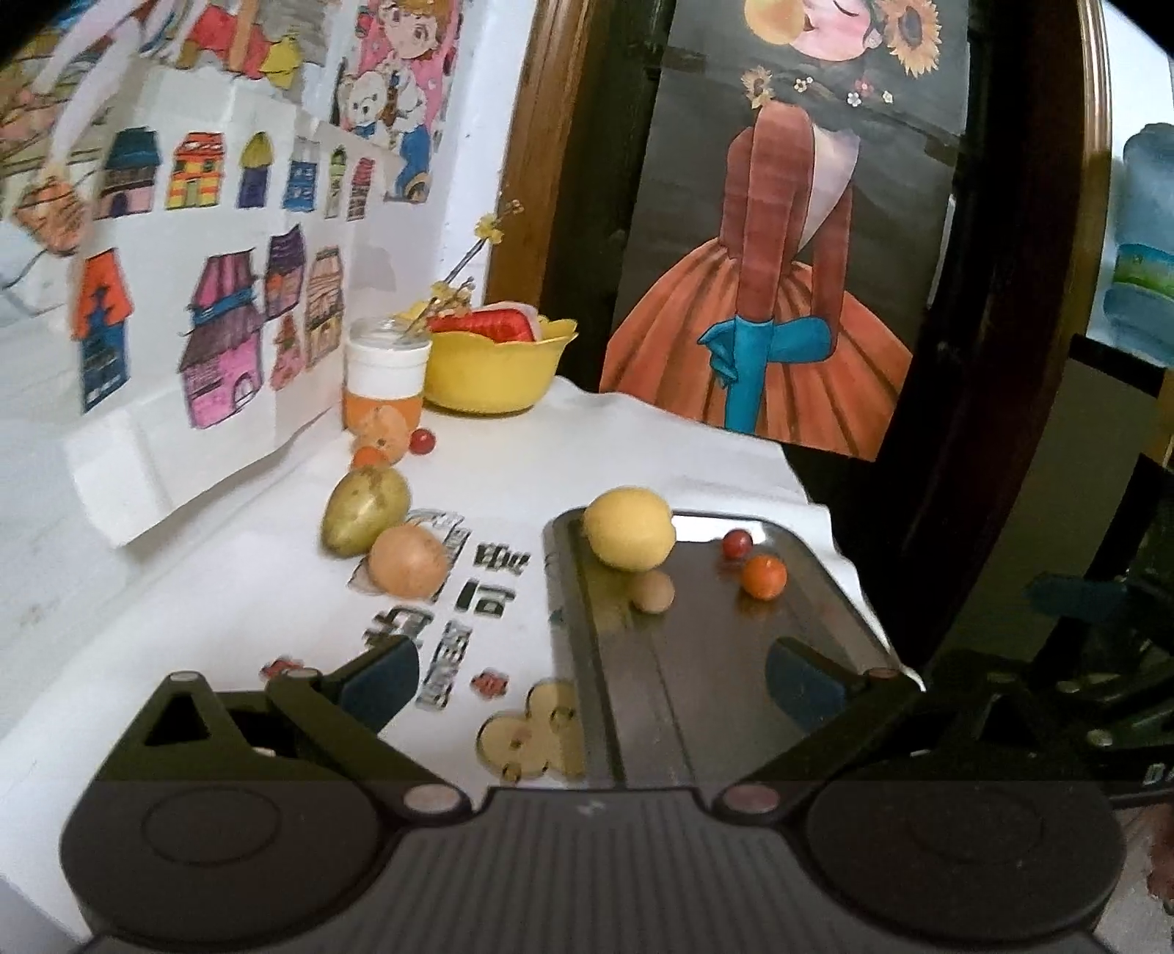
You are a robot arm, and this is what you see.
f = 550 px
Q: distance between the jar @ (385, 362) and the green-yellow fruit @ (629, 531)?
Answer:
My estimate is 278 millimetres.
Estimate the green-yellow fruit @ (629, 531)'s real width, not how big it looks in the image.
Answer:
It measures about 58 millimetres.
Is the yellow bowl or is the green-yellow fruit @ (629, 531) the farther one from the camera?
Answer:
The yellow bowl is further.
